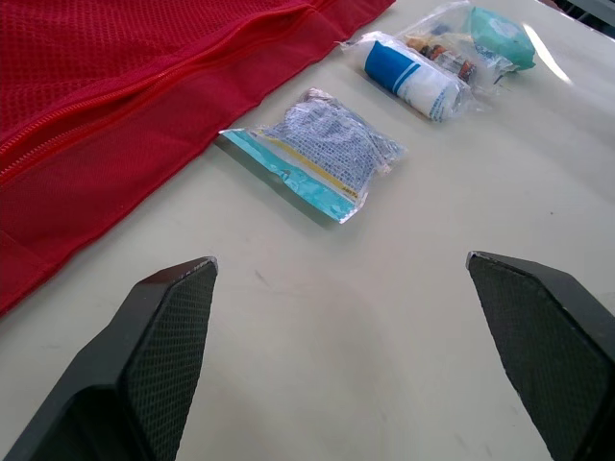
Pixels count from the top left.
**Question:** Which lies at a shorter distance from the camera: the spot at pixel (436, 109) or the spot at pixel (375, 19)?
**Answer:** the spot at pixel (436, 109)

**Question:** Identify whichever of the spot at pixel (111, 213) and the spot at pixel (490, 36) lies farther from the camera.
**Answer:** the spot at pixel (490, 36)

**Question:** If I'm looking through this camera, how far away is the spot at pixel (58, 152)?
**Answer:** 14.5 centimeters

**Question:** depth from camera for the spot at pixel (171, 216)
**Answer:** 15.8 centimeters

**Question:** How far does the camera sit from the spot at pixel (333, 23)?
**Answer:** 30.9 centimeters

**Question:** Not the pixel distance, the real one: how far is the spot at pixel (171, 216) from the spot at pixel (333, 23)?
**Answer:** 23.7 centimeters

